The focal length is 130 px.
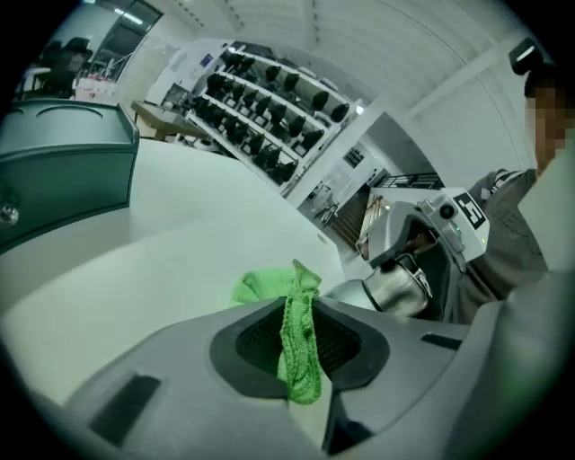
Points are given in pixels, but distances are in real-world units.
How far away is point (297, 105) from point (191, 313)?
2070 millimetres

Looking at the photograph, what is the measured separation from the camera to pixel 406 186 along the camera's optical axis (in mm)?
3888

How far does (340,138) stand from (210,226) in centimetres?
211.7

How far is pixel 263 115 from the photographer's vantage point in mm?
1389

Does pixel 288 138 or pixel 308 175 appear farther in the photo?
pixel 308 175

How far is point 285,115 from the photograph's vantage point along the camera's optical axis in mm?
1412

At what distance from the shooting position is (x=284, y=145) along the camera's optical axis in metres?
1.377

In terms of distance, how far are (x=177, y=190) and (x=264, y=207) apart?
0.222 meters

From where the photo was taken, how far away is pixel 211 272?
0.130 meters

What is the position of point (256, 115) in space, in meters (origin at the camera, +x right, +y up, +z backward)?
(-0.466, 1.496, -1.430)

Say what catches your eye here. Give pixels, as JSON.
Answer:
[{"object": "green cloth", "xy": [299, 346]}]

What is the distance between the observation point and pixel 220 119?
1.350 meters

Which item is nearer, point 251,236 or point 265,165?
point 251,236

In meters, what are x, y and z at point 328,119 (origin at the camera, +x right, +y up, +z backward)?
(0.429, 1.329, -1.329)

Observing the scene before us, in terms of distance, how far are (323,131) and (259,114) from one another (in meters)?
0.796

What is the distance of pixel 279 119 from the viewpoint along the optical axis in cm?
129.6

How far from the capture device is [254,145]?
136.0cm
